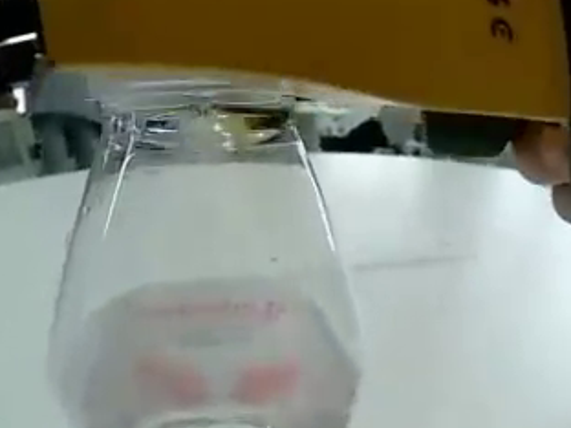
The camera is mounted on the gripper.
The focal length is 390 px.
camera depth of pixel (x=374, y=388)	213mm
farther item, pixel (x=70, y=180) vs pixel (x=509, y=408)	pixel (x=70, y=180)
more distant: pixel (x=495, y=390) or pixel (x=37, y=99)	pixel (x=37, y=99)
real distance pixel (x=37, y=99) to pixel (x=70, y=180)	1179mm
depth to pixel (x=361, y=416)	191mm
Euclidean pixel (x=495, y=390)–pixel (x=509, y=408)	18mm
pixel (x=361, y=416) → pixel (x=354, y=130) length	2598mm
